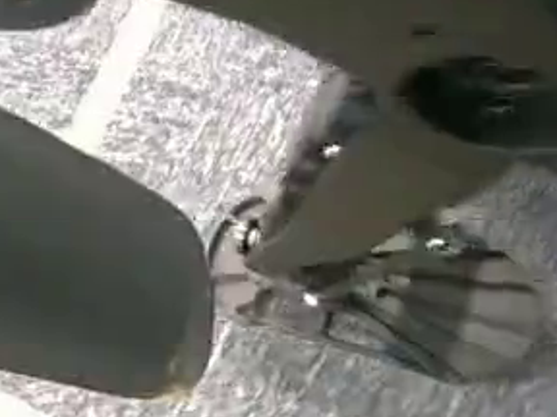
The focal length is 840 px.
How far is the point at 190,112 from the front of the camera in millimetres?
771

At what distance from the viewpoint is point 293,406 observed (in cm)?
68.1

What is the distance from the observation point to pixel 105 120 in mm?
794

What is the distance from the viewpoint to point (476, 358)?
63.3cm

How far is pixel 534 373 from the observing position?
0.651 m

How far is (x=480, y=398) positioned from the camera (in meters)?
0.654

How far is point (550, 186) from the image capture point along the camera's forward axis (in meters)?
0.683

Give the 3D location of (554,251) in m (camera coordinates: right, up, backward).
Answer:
(0.199, -0.035, -0.668)

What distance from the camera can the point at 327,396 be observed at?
678mm

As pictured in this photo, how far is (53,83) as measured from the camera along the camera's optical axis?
2.678 ft
